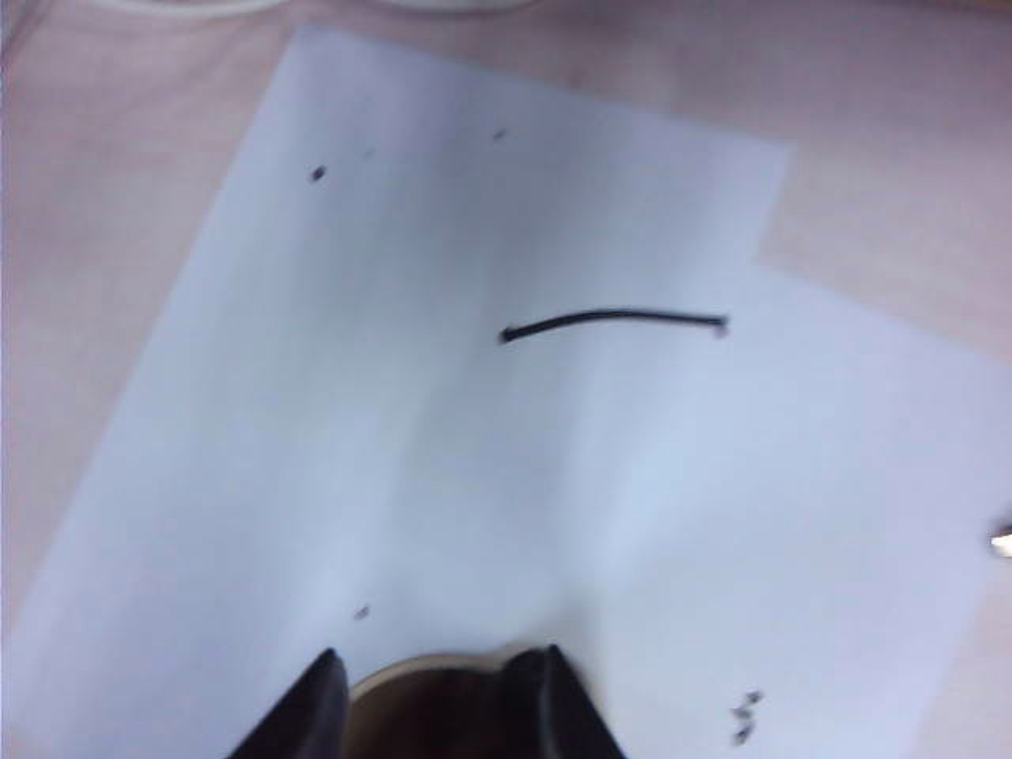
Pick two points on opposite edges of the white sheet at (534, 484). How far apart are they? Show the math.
True size ~ 30.7 cm
Edge pixels: (132, 378), (973, 600)
Size in pixels = sqrt((973 - 132)**2 + (600 - 378)**2) = 870 px
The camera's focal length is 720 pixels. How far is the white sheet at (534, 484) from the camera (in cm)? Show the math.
Distance = focal length * true size / size in pixels = 720 * 30.7 / 870 = 25.4 cm
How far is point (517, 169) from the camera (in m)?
0.275
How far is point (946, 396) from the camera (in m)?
0.231
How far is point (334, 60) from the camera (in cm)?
30.1
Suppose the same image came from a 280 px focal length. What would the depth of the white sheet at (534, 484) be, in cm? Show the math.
Distance = focal length * true size / size in pixels = 280 * 30.7 / 870 = 9.9 cm
